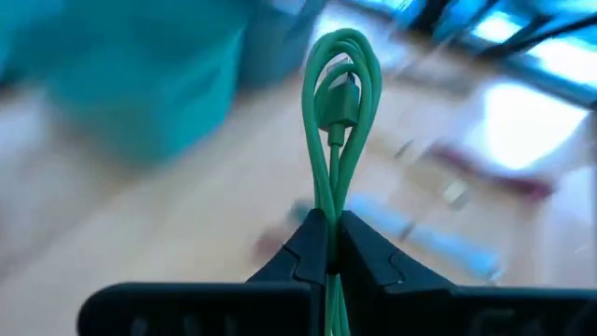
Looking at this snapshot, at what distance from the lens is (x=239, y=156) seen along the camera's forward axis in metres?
0.39

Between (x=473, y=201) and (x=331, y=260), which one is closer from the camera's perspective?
(x=331, y=260)

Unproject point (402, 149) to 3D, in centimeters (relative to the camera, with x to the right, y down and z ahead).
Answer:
(14.8, -3.1, 44.1)

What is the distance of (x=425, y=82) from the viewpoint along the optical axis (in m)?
0.57

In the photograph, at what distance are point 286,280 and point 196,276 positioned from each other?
258 millimetres

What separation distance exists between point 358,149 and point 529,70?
2.304 feet

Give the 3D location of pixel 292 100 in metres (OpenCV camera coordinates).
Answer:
(-0.014, -0.112, 0.481)

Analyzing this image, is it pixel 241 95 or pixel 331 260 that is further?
pixel 241 95

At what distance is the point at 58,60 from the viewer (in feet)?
1.34

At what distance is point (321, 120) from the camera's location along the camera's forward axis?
0.366 ft

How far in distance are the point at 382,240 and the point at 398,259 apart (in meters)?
0.01

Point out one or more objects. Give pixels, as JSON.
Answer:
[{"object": "green cable", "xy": [340, 111]}]

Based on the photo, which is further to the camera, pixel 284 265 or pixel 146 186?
pixel 146 186

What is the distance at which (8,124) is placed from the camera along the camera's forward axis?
36.7 centimetres

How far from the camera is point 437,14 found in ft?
1.98

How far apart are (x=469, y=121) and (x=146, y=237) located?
511 mm

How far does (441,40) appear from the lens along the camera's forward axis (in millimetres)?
644

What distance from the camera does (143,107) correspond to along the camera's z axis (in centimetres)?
28.2
